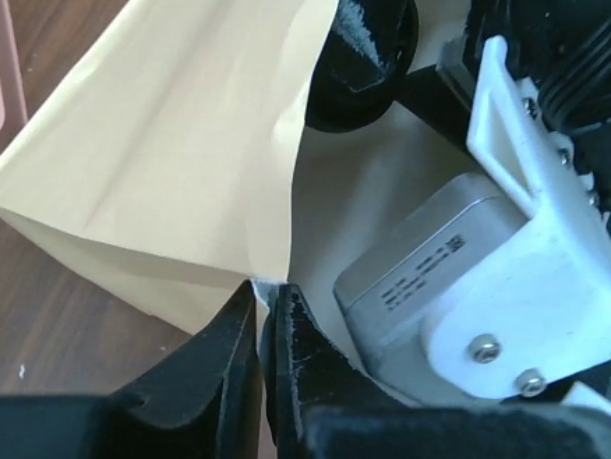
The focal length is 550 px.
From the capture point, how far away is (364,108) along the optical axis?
0.761ft

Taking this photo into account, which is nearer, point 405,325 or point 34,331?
point 405,325

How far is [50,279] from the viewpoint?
0.360 metres

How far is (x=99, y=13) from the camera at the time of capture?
397 mm

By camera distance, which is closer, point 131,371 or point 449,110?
point 449,110

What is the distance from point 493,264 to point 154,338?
310 millimetres

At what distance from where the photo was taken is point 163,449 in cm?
4.2

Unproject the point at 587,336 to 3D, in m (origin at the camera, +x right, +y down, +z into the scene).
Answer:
(0.053, 0.020, 0.102)

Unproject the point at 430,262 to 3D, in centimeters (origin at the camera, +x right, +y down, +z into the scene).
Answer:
(2.4, 0.6, 10.4)

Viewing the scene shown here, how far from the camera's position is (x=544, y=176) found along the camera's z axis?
0.096m

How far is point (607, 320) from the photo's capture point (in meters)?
0.100

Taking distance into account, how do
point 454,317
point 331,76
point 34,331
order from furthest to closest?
point 34,331 → point 331,76 → point 454,317

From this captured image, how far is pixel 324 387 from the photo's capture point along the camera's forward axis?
0.262 ft

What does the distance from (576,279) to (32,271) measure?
1.147 feet

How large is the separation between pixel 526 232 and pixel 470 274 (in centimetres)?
1.2

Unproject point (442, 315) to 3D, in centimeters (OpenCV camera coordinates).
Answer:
(2.4, 1.5, 9.8)

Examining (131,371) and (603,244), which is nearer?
(603,244)

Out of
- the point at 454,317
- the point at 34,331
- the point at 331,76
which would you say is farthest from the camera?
the point at 34,331

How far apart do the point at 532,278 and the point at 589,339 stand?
20mm

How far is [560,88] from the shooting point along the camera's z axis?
0.126 m

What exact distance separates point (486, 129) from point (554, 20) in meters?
0.045

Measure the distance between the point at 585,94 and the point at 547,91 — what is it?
11 mm

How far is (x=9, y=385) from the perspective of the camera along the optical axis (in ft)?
1.134
